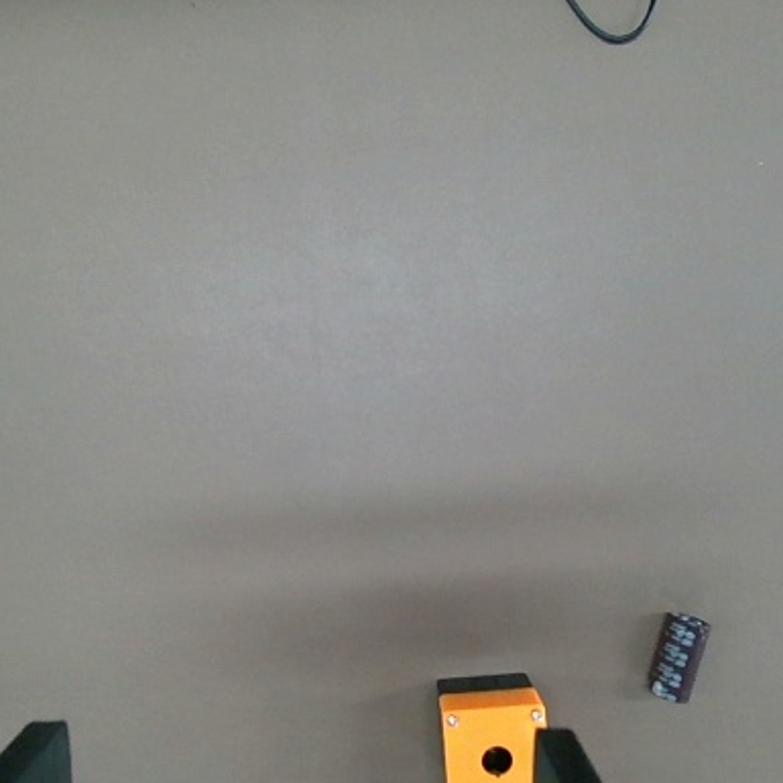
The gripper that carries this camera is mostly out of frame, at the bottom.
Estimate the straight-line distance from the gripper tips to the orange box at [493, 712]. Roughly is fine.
42 cm
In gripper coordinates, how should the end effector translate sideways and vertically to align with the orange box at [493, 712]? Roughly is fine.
11 cm to the right, 16 cm down
